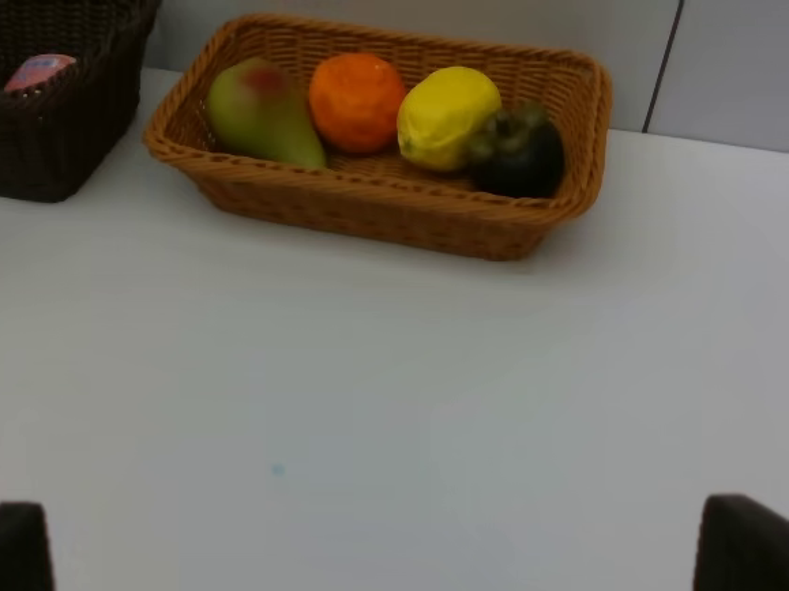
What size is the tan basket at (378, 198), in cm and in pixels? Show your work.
True size ≈ 29.6 cm
Edge pixels: (157, 109), (604, 164)
Size in pixels = sqrt((604 - 157)^2 + (164 - 109)^2) = 450 px
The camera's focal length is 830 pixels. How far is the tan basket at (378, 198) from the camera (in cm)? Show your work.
Depth = focal length * true size / size in pixels = 830 * 29.6 / 450 = 54.6 cm
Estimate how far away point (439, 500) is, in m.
0.432
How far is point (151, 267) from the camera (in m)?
0.544
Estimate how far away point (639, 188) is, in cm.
61.3
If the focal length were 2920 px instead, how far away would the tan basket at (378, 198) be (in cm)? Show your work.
Depth = focal length * true size / size in pixels = 2920 * 29.6 / 450 = 192.1 cm
